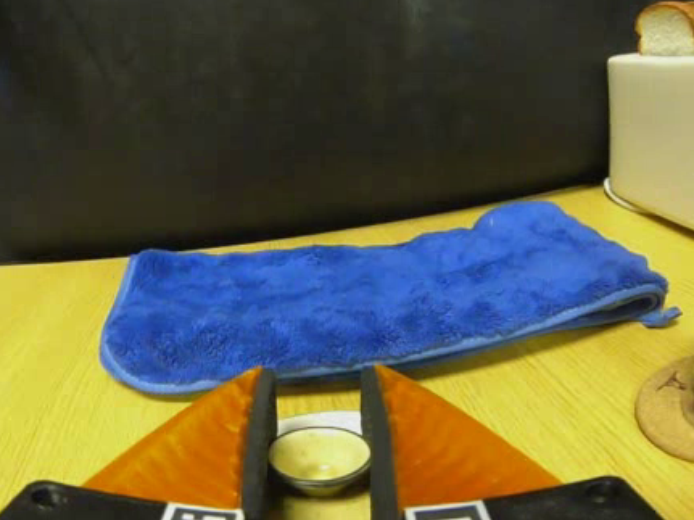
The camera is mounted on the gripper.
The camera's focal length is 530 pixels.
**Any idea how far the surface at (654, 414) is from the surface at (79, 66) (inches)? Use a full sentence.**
The distance separating the surface at (654, 414) and the surface at (79, 66) is roughly 19.0 inches.

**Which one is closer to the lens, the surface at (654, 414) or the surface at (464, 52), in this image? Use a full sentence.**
Weighing the surface at (654, 414) against the surface at (464, 52) for camera distance, the nearer is the surface at (654, 414).

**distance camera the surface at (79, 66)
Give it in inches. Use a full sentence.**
Relative to the camera, the surface at (79, 66) sits at a depth of 14.4 inches.

